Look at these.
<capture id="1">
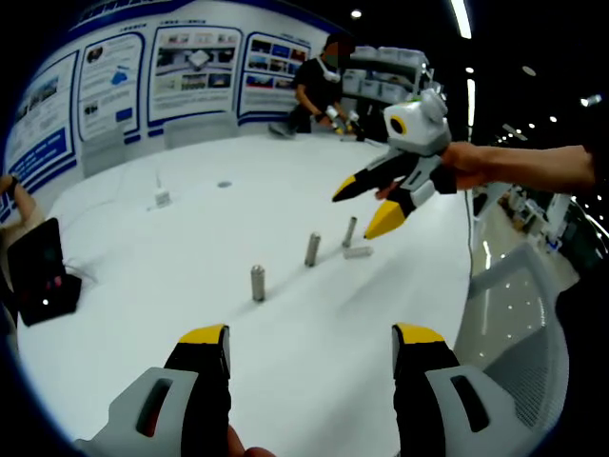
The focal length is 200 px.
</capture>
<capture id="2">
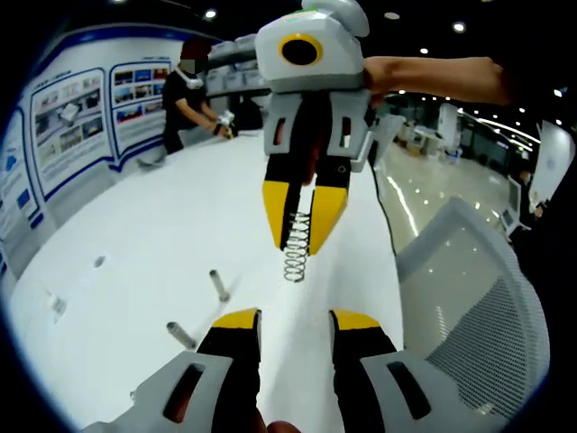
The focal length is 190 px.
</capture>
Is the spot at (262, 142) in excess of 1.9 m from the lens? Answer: No.
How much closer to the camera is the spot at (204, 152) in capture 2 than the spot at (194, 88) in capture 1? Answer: 0.378 m.
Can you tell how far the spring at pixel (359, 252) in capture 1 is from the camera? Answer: 0.337 m.
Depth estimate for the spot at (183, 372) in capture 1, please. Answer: 0.047 m.
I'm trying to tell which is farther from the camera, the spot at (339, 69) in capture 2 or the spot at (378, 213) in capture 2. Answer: The spot at (378, 213) in capture 2.
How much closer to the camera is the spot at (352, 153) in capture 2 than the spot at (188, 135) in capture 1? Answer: 0.677 m.
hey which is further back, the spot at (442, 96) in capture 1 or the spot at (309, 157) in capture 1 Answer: The spot at (442, 96) in capture 1.
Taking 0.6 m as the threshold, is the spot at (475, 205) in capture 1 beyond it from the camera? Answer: Yes.
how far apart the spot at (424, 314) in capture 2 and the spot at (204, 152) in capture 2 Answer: 1.169 m.
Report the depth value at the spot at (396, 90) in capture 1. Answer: 1.816 m.
